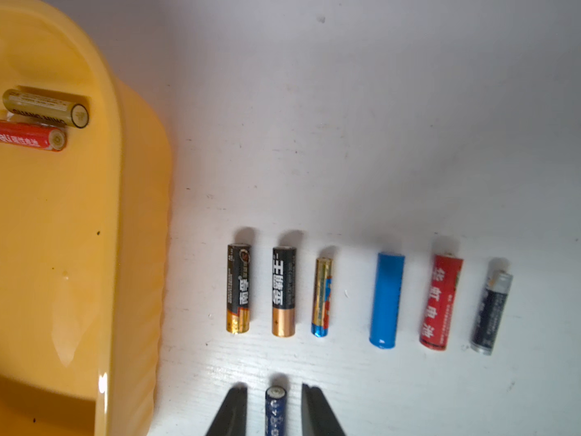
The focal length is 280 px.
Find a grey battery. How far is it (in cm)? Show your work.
Location: (498, 282)
Endpoints: (479, 352), (502, 270)
Apparent span = √((502 − 479)² + (352 − 270)²) = 85 px
Physical span ≈ 4.3 cm
Depth = focal length × physical span ÷ apparent span = 280 × 4.3 ÷ 85 = 14.2 cm
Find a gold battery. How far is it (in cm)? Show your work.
Location: (44, 108)
Endpoints: (2, 100), (88, 117)
Apparent span = √((88 − 2)² + (117 − 100)²) = 88 px
Physical span ≈ 5.0 cm
Depth = focal length × physical span ÷ apparent span = 280 × 5.0 ÷ 88 = 15.9 cm
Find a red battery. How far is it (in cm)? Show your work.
Location: (435, 330)
Endpoints: (431, 348), (449, 255)
Apparent span = √((449 − 431)² + (348 − 255)²) = 95 px
Physical span ≈ 4.7 cm
Depth = focal length × physical span ÷ apparent span = 280 × 4.7 ÷ 95 = 13.9 cm
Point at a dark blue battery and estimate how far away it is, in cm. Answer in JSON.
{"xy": [276, 393], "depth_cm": 16.5}
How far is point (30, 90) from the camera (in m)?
0.173
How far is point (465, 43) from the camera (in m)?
0.142
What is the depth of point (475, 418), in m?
0.159
